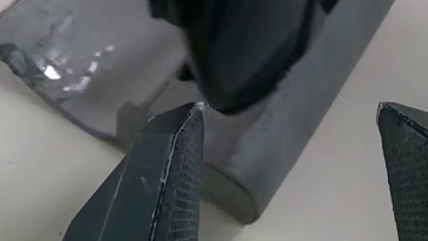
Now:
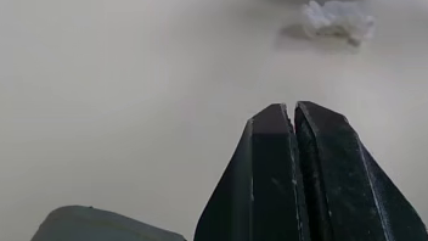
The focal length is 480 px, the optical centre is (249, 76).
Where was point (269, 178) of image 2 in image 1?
on the gripper
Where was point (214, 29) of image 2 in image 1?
out of view
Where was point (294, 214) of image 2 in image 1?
on the gripper
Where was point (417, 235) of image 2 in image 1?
on the gripper
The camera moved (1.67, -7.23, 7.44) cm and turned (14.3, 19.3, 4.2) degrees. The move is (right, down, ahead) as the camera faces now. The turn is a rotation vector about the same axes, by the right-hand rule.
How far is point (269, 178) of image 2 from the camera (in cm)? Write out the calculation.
In image 1: it moves with the camera, so can't triangulate
Estimated depth ≈ 6.8 cm
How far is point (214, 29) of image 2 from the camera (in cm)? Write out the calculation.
In image 1: out of view, so can't triangulate
Estimated depth ≈ 33.4 cm
